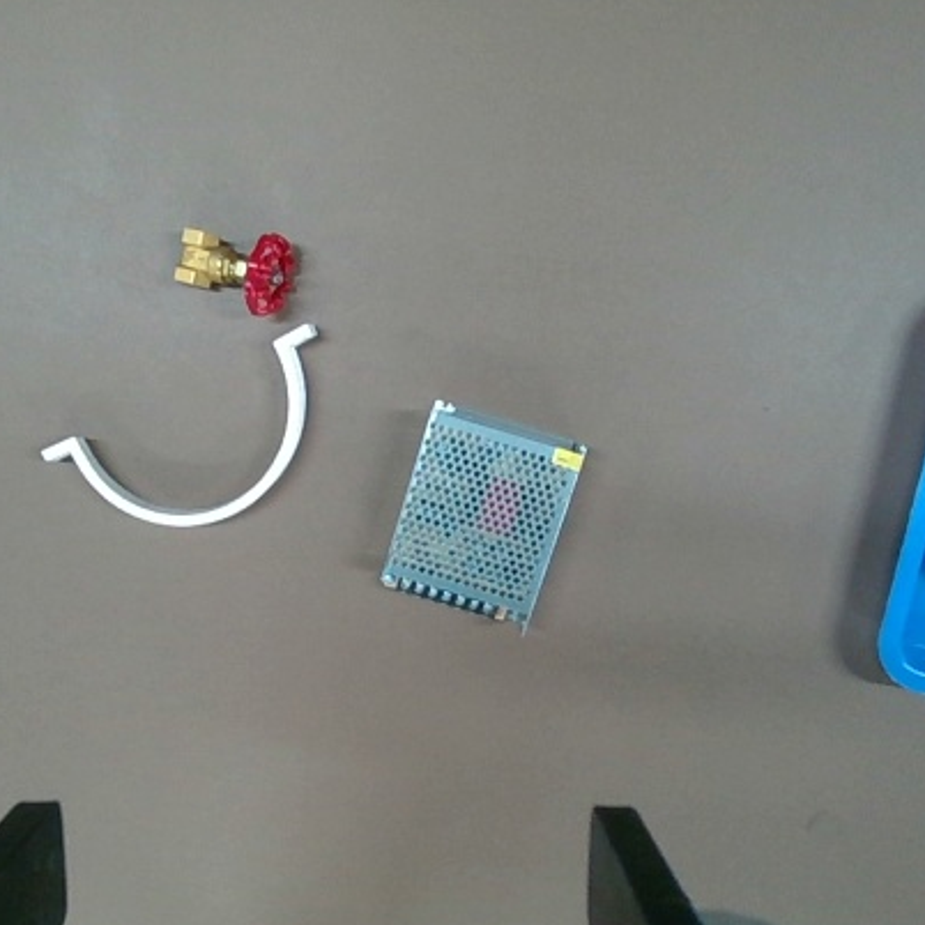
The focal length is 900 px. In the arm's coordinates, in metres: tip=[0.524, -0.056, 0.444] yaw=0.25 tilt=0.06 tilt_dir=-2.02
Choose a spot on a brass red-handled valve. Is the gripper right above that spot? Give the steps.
Brass red-handled valve: pixel (265, 272)
Going straight down, the gripper lands at: (391, 522)
Offset right in the picture ≈ -0.073 m
Offset up in the picture ≈ 0.162 m
Picture right, in the arm's axes = (cos(yaw), sin(yaw)) = (cos(0.25), sin(0.25)) = (0.969, 0.247)
Picture up, in the arm's axes = (-sin(yaw), cos(yaw)) = (-0.247, 0.969)
Move = offset right × picture right + offset up × picture up = -0.073 × (0.969, 0.247) + 0.162 × (-0.247, 0.969) = (-0.111, 0.139) m
Target = tip + move = (0.524, -0.056) + (-0.111, 0.139) = (0.413, 0.083) m
Distance to move = √((-0.111)² + 0.139²) = 0.178 m
Lined up (within 0.02 m)? 0.178 ≥ 0.02, so no
